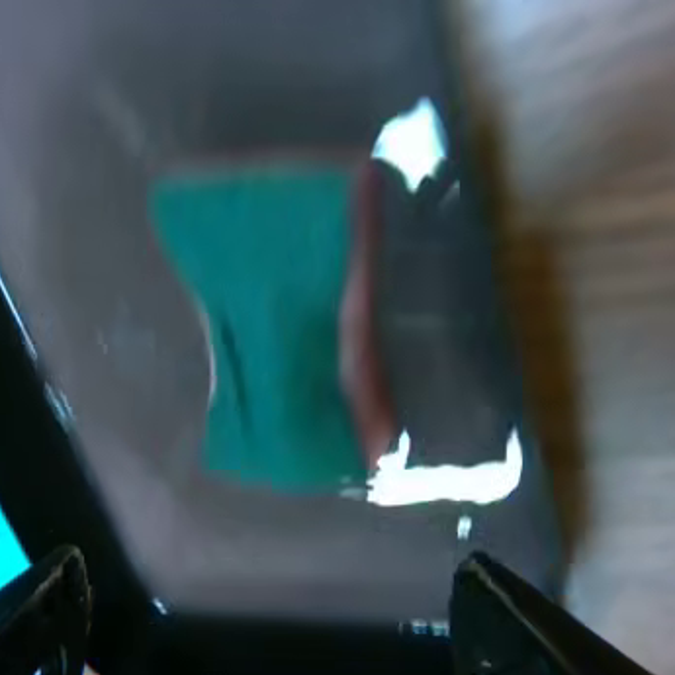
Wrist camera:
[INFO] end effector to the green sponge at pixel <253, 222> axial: 0.12 meters.
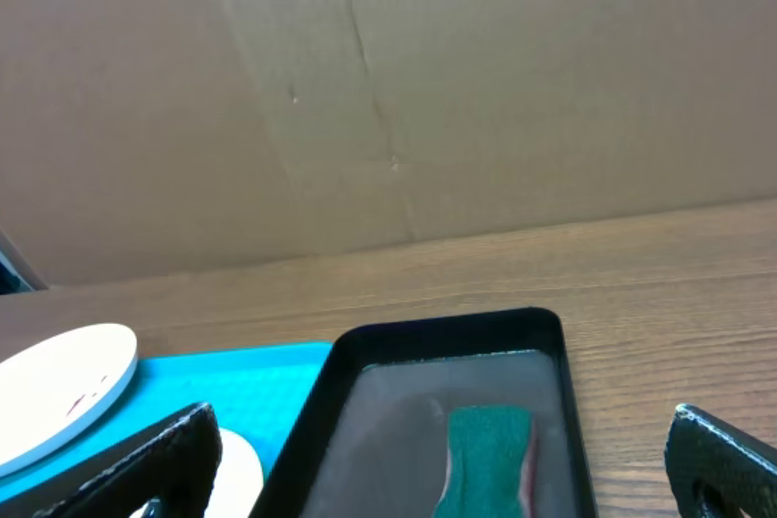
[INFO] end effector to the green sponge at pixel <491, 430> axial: 0.14 meters.
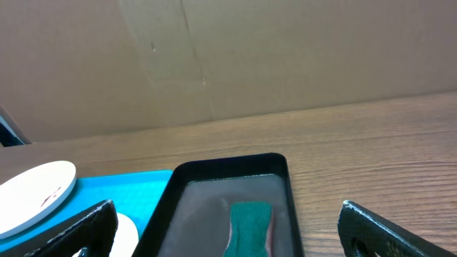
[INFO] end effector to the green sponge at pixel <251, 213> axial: 0.15 meters.
